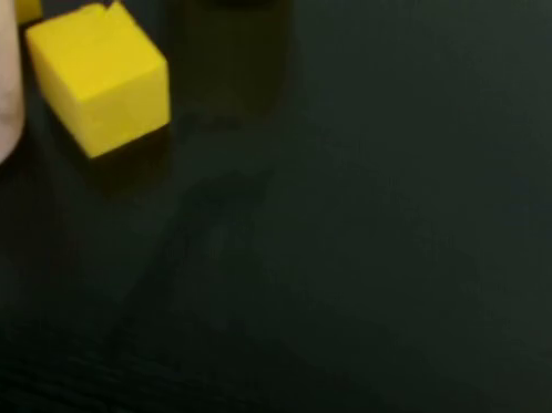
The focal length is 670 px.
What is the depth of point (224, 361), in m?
0.25
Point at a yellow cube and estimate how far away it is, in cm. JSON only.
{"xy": [101, 72], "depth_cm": 25.3}
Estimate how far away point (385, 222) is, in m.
0.30
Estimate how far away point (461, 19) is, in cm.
36.1
